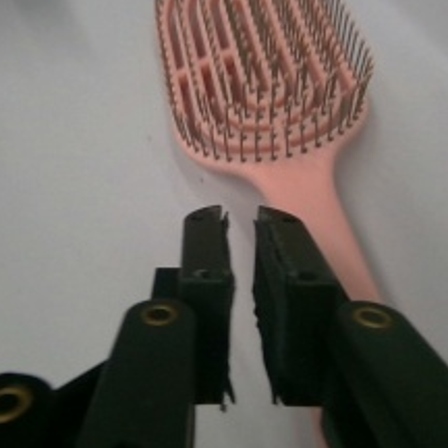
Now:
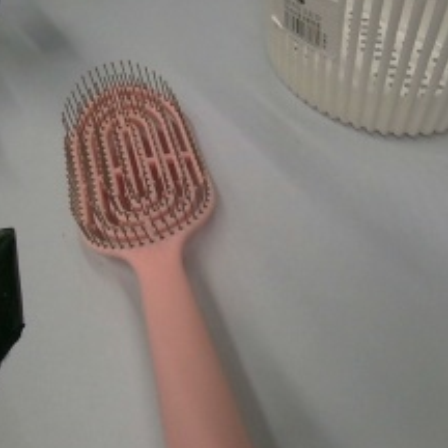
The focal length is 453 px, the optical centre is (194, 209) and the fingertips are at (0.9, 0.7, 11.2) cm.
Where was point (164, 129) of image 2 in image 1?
[293, 2]
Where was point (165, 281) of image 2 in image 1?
[312, 210]
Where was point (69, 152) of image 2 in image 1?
[160, 24]
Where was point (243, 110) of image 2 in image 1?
out of view
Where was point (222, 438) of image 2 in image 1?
out of view
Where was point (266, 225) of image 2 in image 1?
[441, 143]
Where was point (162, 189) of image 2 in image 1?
[296, 83]
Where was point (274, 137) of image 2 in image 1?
out of view
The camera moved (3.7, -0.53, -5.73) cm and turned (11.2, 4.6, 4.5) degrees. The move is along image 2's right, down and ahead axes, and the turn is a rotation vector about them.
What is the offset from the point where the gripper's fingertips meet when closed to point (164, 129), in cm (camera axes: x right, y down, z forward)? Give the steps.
In image 1: (293, 2)
Lens distortion: small
With the camera's turn undone = (293, 2) rotated by (-11.2, -4.6, -4.5) degrees = (238, 98)
Parallax in x = 238 - 164 = 74 px
Pixels from centre = 238 - 194 = 44 px
Depth = (focal length * move right - pixels from centre * move ahead) / parallax = (453 * 3.7 - 44 * (-5.73)) / 74 = (1676.1 - (-252.12)) / 74 = 1928.22 / 74 = 26.1 cm
Right of the camera = (x - centre x) * depth / focal length = (164 - 194) * 26.1 / 453 = -1.7 cm
Down from the camera = (y - centre y) * depth / focal length = (129 - 209) * 26.1 / 453 = -4.6 cm
Offset = (right, down, depth) - fingertips = (-1.7, -4.6, 26.1) - (0.9, 0.7, 11.2) = (-2.6, -5.3, 14.9) cm
If I closed now, would that point be between the fingertips? no
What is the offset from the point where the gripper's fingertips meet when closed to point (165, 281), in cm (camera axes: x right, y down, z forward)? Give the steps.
In image 1: (312, 210)
Lens distortion: small
With the camera's turn undone = (312, 210) rotated by (-11.2, -4.6, -4.5) degrees = (279, 291)
Parallax in x = 279 - 165 = 114 px
Pixels from centre = 279 - 194 = 85 px
Depth = (focal length * move right - pixels from centre * move ahead) / parallax = (453 * 3.7 - 85 * (-5.73)) / 114 = (1676.1 - (-487.05)) / 114 = 2163.15 / 114 = 19.0 cm
Right of the camera = (x - centre x) * depth / focal length = (165 - 194) * 19.0 / 453 = -1.2 cm
Down from the camera = (y - centre y) * depth / focal length = (281 - 209) * 19.0 / 453 = 3.0 cm
Offset = (right, down, depth) - fingertips = (-1.2, 3.0, 19.0) - (0.9, 0.7, 11.2) = (-2.1, 2.3, 7.8) cm
If I closed now, would that point be between the fingertips? no
